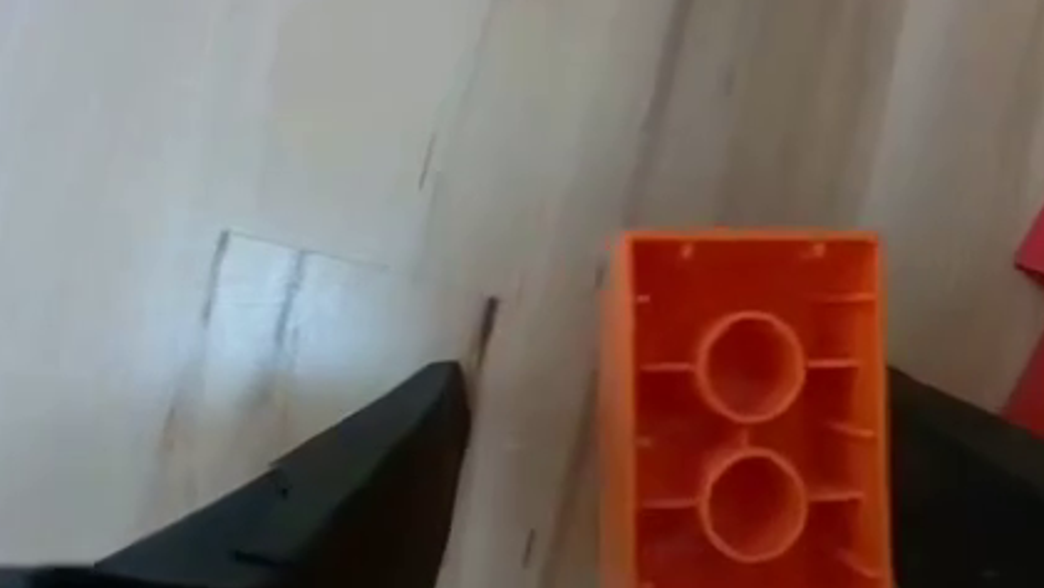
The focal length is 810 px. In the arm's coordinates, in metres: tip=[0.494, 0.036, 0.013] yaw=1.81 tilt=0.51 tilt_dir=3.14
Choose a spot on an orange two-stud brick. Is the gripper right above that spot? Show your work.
Orange two-stud brick: at (752, 437)
Spot straight below the gripper: (651, 407)
Error right in the image ≈ 0.005 m
Error up in the image ≈ -0.003 m
Image right, in the arm's axes = (cos(yaw), sin(yaw)) = (cos(1.81), sin(1.81)) = (-0.237, 0.972)
Image up, in the arm's axes = (-sin(yaw), cos(yaw)) = (-0.972, -0.237)
Move = error right × image right + error up × image up = 0.005 × (-0.237, 0.972) + (-0.003) × (-0.972, -0.237) = (0.002, 0.006) m
Goal = tip + move = (0.494, 0.036) + (0.002, 0.006) = (0.496, 0.042) m
Length of the move = √(0.002² + 0.006²) = 0.006 m
Lined up (within 0.02 m)? 0.006 < 0.02, so yes
